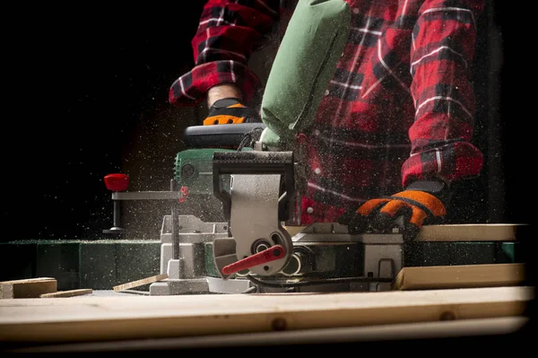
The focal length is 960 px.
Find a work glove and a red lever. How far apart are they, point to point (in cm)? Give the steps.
Work glove: pixel (401, 210), depth ≈ 141.5 cm
Red lever: pixel (255, 259), depth ≈ 127.4 cm
Difference across the image ≈ 22.0 cm
Depth difference = 141.5 - 127.4 = 14.1 cm
Straight-line distance = √(difference across the image² + depth difference²) = √(22.0² + 14.1²) = 26.1 cm
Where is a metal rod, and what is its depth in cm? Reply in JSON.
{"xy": [175, 223], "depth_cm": 162.9}
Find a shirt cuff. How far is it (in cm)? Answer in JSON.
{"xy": [210, 79], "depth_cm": 193.9}
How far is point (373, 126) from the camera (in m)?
2.011
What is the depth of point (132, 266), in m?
1.772
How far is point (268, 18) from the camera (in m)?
2.066
